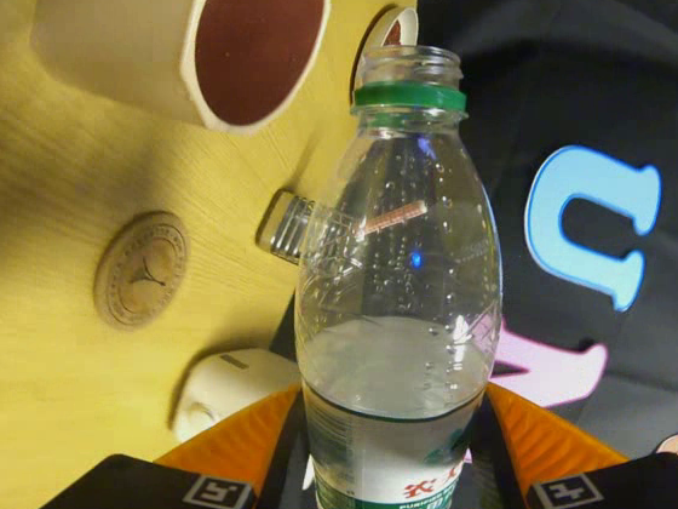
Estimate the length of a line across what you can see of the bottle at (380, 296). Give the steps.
Real span ≈ 5.5 cm
Edge pixels: (297, 296), (500, 296)
Span in the image = 500 − 297 = 203 px
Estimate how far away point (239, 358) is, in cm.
33.8
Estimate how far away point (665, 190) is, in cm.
72.1
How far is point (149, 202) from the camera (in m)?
0.20
